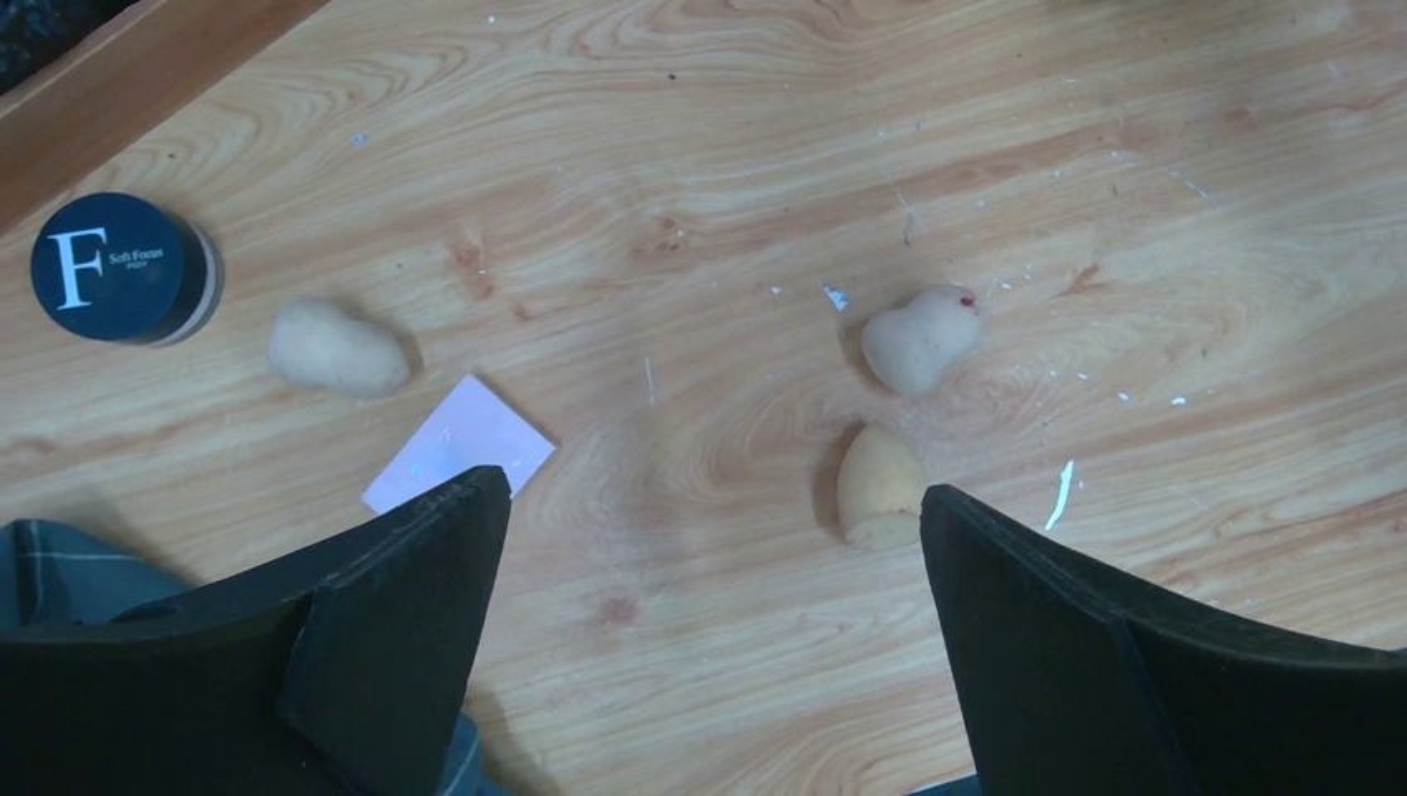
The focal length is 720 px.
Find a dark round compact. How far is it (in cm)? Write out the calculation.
Position in the image: (125, 261)
Edges: (111, 340), (142, 200)
Apparent size = √((142 − 111)² + (340 − 200)²) = 143 px
True size ≈ 6.0 cm
Depth = focal length × true size ÷ apparent size = 720 × 6.0 ÷ 143 = 30.2 cm
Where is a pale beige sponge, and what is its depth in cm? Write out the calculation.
Position in the image: (916, 339)
Edges: (872, 369), (981, 312)
Apparent size = √((981 − 872)² + (369 − 312)²) = 123 px
True size ≈ 5.1 cm
Depth = focal length × true size ÷ apparent size = 720 × 5.1 ÷ 123 = 29.9 cm
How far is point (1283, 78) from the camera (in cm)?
33.7
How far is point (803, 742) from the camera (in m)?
0.320
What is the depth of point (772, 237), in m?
0.330
